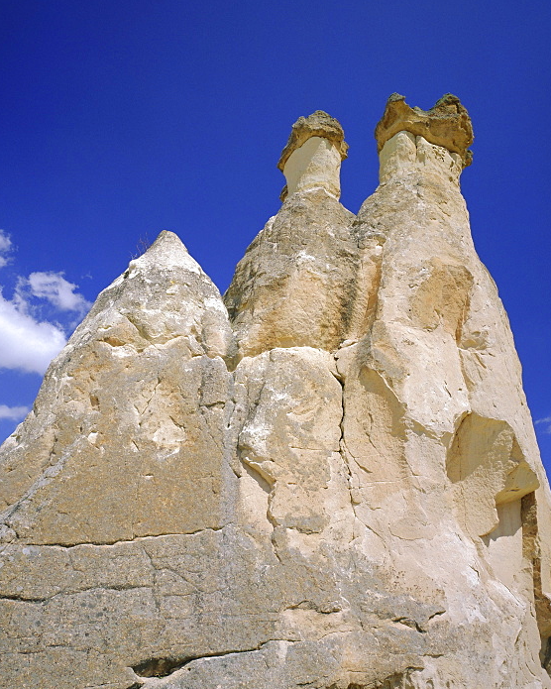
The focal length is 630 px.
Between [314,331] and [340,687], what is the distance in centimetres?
472

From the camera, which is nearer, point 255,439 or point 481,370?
point 255,439

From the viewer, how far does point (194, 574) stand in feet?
23.8

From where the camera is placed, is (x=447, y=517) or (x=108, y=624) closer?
(x=108, y=624)

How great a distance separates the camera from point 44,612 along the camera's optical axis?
6.73 meters

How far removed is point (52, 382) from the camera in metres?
8.72

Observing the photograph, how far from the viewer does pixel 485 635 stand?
772cm

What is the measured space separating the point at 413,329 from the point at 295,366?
74.8 inches

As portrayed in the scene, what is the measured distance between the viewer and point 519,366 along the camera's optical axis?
11.8 meters

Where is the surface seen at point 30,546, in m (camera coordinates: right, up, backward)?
(-2.74, -2.26, -7.10)

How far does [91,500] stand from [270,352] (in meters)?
3.21

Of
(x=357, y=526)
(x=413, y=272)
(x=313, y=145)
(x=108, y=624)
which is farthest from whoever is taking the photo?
(x=313, y=145)

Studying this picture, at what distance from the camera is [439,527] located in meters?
8.26

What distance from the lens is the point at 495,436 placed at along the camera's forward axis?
9.52 m

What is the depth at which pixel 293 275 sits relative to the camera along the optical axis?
386 inches

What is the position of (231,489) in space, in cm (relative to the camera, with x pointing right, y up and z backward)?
(-55, -181, -794)

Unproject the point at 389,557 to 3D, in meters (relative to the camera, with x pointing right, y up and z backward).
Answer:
(1.41, -2.62, -7.86)

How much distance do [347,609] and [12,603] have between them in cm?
372

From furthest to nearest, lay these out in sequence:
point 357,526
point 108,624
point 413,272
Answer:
point 413,272, point 357,526, point 108,624

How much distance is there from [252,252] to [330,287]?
1.84m

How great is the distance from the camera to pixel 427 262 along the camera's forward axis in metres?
9.89

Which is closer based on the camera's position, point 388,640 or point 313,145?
point 388,640

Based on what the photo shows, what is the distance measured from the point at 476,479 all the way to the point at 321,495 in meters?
2.65
